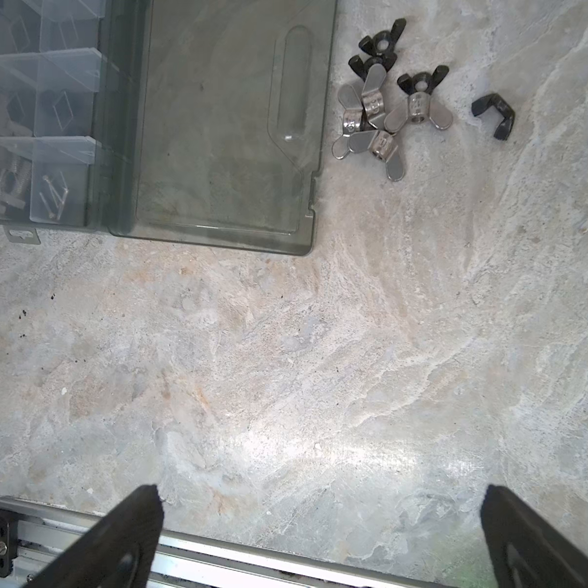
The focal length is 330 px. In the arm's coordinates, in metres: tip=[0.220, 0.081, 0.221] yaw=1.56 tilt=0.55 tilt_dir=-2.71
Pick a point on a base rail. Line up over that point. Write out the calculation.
Base rail: at (222, 555)
Where the gripper would land: (375, 377)
Error right in the image ~ -0.156 m
Error up in the image ~ -0.175 m
Image right, in the arm's axes = (cos(yaw), sin(yaw)) = (cos(1.56), sin(1.56)) = (0.011, 1.000)
Image up, in the arm's axes = (-sin(yaw), cos(yaw)) = (-1.000, 0.011)
Move = error right * image right + error up * image up = -0.156 * (0.011, 1.000) + (-0.175) * (-1.000, 0.011) = (0.173, -0.158) m
Target = tip + move = (0.220, 0.081) + (0.173, -0.158) = (0.393, -0.077) m
Length of the move = sqrt(0.173**2 + (-0.158)**2) = 0.234 m
Lined up to begin with (within 0.02 m)? 0.234 >= 0.02, so no
